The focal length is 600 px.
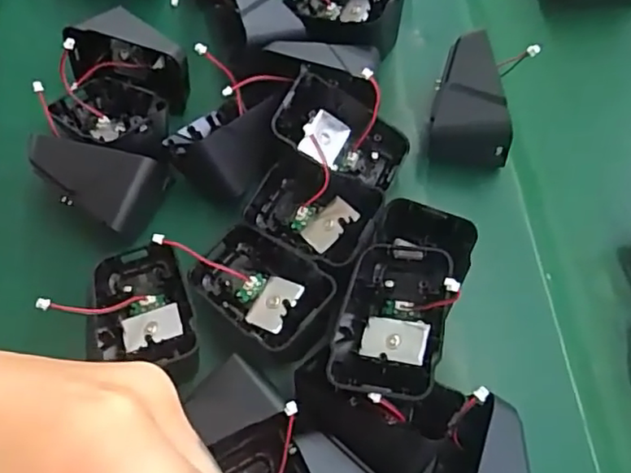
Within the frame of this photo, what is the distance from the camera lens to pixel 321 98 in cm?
31.9

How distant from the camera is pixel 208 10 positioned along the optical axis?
37.6 cm

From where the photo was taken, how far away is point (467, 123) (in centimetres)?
30.6

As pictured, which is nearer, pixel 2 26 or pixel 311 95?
pixel 311 95

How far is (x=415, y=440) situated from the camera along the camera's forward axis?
0.232 m

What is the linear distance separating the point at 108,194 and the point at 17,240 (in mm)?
69

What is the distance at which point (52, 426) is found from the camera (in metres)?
0.133

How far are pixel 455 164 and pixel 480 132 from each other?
0.031 m

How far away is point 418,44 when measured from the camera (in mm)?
379

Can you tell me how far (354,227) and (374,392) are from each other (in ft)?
0.279

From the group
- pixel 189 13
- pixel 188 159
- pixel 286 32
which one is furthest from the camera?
pixel 189 13

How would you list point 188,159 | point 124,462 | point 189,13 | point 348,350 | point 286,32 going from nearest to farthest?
point 124,462
point 348,350
point 188,159
point 286,32
point 189,13

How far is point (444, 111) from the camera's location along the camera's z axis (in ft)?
1.026

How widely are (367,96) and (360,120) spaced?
13 mm

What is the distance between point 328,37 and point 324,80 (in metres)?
0.033

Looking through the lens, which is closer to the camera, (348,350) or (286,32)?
(348,350)

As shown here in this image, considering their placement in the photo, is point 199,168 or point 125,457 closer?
point 125,457

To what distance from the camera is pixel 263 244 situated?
290 millimetres

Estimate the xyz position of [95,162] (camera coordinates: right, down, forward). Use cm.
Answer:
(-10.7, -3.6, 28.7)

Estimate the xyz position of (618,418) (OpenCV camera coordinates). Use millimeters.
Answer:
(148, 90, 299)

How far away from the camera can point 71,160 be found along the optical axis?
28.9cm

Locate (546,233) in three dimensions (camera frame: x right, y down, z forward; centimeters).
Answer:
(12.5, -0.1, 33.1)

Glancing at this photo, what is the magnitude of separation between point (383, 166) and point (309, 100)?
0.177 ft
